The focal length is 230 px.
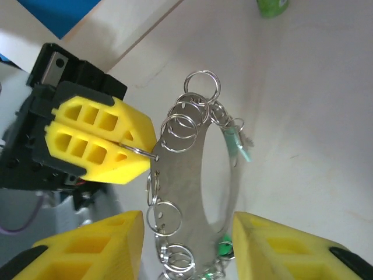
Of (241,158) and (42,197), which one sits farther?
(42,197)

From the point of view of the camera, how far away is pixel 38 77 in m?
0.159

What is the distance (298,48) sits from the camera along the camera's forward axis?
339 mm

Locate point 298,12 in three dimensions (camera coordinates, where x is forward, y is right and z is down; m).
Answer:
(0.378, 0.189, -0.212)

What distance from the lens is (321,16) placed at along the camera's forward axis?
349 mm

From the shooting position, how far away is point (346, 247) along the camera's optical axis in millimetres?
197

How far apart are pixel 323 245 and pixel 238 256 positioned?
31 millimetres

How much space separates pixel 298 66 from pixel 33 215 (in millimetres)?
548

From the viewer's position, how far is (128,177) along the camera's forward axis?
138 mm

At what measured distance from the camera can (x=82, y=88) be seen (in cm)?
13.8

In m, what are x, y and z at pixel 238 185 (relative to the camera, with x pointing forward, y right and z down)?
(0.277, 0.064, 0.055)

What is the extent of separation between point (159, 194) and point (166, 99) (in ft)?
1.082

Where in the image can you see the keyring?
(180, 186)

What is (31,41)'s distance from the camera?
0.559 metres

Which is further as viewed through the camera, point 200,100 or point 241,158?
point 241,158

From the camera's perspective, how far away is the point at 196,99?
14.2 centimetres

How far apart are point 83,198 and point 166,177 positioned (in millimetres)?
327

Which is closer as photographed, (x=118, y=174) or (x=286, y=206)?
(x=118, y=174)
